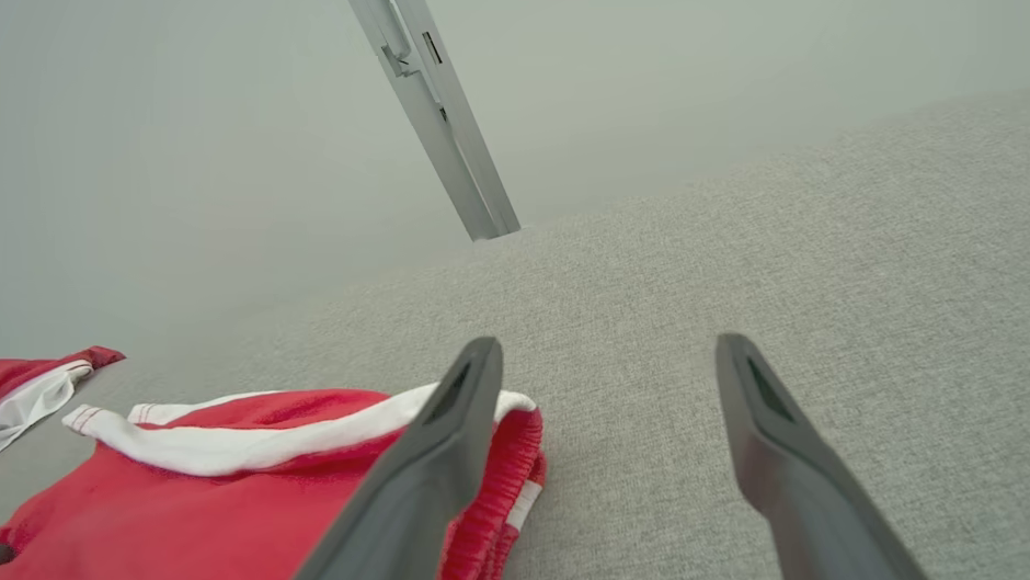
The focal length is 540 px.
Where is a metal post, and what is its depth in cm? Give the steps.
Location: (418, 69)
Opposite edges: (391, 82), (449, 57)
Span in the image = √((449 − 391)² + (82 − 57)²) = 63 px
Actual span ≈ 7.8 cm
Distance from the camera = focal length × actual span ÷ span in the image = 540 × 7.8 ÷ 63 = 66.9 cm
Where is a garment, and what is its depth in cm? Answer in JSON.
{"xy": [162, 530], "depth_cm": 20.9}
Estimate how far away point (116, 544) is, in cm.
20.5
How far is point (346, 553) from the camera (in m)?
0.064
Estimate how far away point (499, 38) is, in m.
0.616
